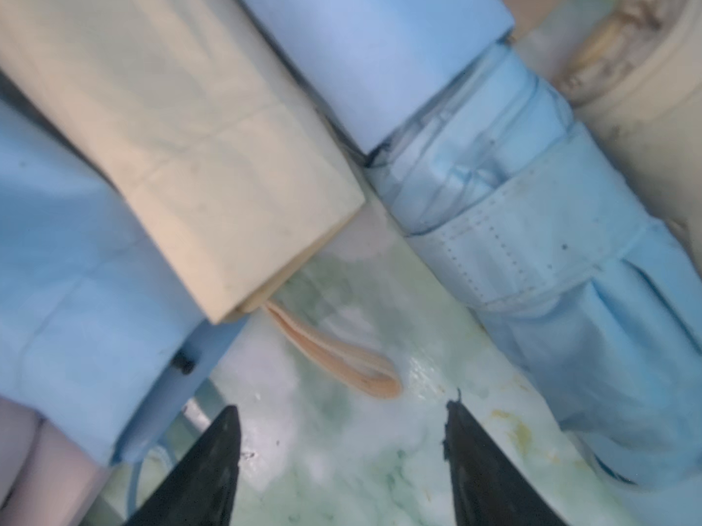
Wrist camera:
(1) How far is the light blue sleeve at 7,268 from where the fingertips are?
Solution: Around 8.7 cm, I'd say.
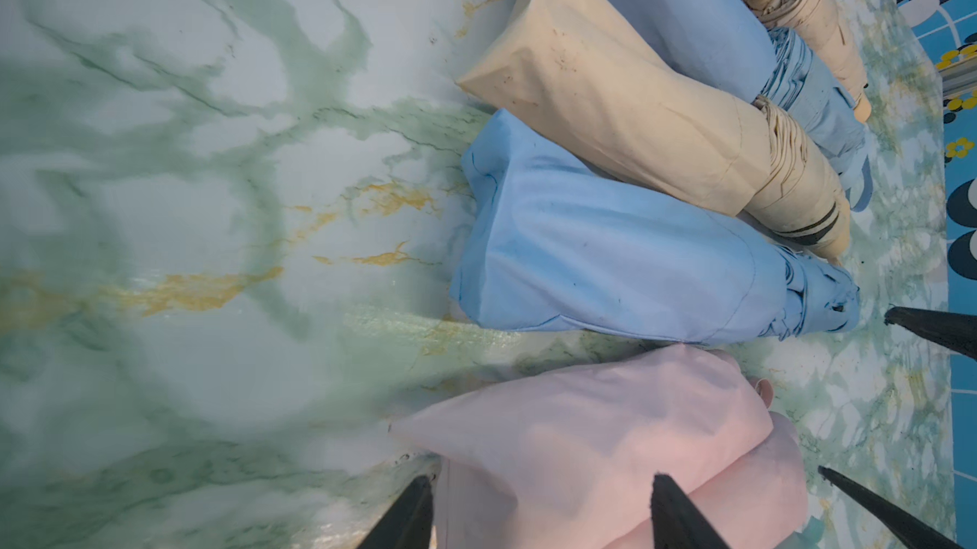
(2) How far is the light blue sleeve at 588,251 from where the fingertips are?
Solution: Around 7.9 cm, I'd say.
